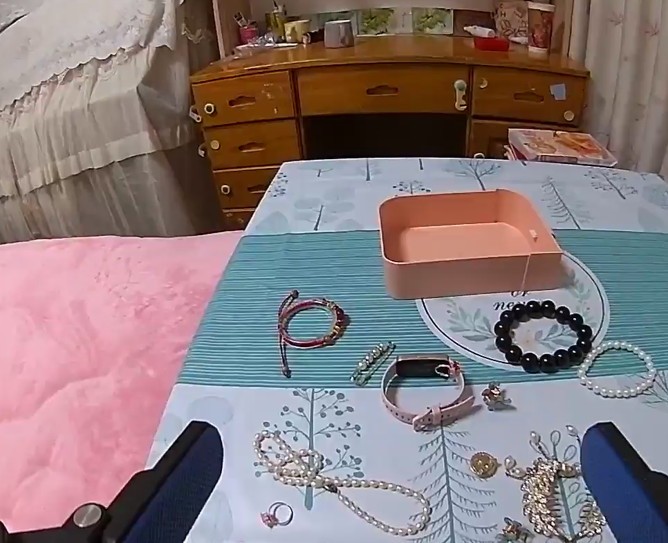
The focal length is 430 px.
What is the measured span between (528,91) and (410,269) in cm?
93.7

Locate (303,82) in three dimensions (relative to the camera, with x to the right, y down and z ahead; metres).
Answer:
(-0.101, -0.546, 1.149)

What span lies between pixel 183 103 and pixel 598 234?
127.3 centimetres

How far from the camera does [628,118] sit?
848mm

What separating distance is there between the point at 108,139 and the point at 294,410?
4.213 ft

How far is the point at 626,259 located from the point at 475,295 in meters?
0.209

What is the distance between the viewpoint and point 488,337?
1.193 feet

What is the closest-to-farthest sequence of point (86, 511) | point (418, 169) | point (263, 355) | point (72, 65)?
point (86, 511), point (263, 355), point (418, 169), point (72, 65)

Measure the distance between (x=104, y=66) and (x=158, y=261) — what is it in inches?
36.00

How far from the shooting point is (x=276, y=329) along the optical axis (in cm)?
41.0

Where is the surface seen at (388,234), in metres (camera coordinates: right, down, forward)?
(0.061, -0.043, 0.484)

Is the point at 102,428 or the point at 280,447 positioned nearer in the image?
the point at 280,447

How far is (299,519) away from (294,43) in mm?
1521

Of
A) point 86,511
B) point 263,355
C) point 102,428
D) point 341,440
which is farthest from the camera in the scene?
point 102,428

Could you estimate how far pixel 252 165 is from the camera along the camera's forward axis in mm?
1347

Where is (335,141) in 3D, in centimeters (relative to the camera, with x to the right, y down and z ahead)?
(-0.5, -45.3, 143.9)

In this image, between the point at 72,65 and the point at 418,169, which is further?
the point at 72,65

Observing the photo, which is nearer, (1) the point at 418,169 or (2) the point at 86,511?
(2) the point at 86,511

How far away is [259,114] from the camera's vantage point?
4.035ft

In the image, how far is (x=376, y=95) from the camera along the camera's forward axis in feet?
3.732

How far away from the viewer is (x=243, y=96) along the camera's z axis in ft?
3.932

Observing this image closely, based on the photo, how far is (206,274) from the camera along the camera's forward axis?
701 mm

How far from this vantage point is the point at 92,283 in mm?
733
